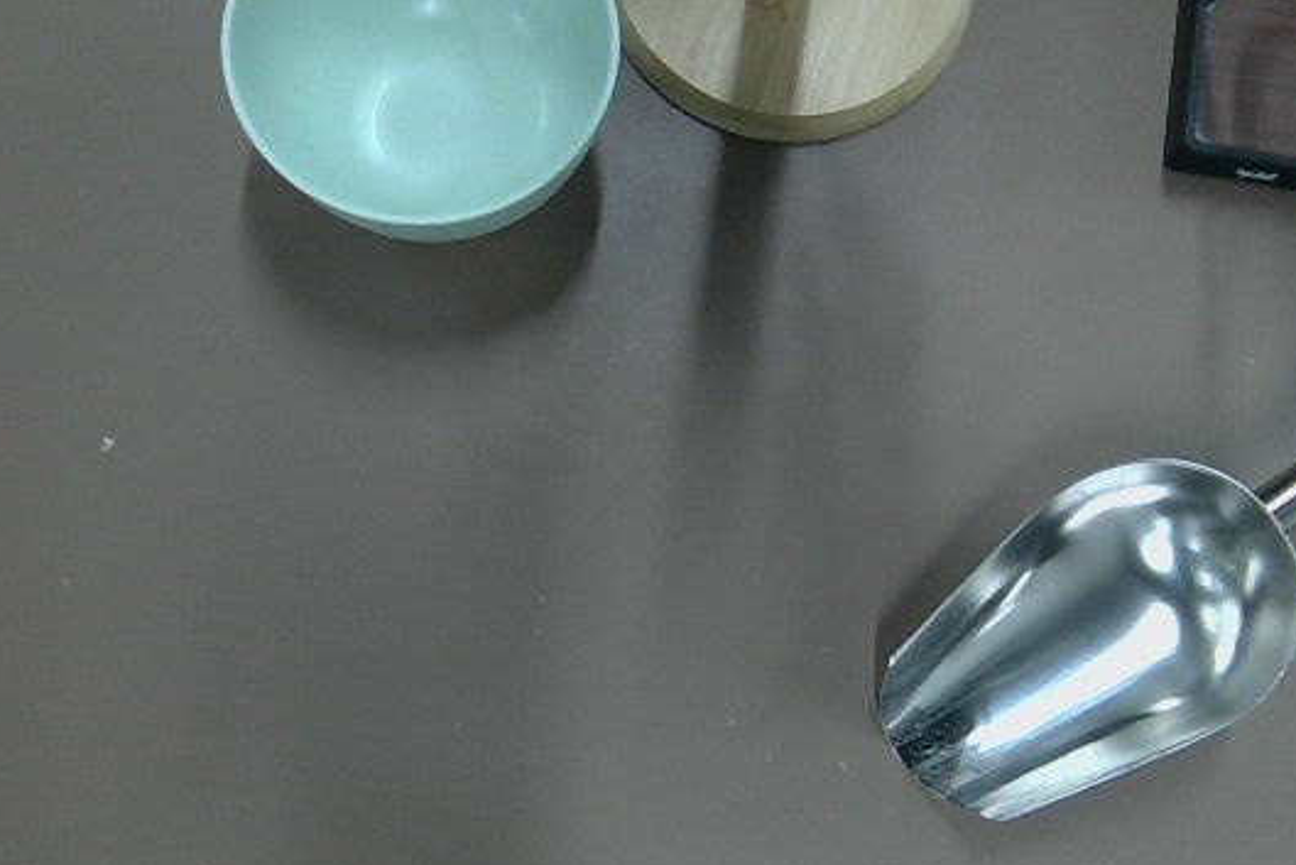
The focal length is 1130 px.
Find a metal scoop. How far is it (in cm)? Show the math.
Location: (1133, 621)
Edges: (1130, 463), (1241, 717)
Apparent size = √((1241 - 1130)² + (717 - 463)²) = 277 px
Physical size ≈ 9.5 cm
Depth = focal length · physical size / apparent size = 1130 · 9.5 / 277 = 38.8 cm
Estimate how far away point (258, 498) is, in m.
0.417
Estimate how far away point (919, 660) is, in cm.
40.1
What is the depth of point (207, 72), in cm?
43.9
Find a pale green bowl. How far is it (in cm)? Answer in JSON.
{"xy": [429, 106], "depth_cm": 42.8}
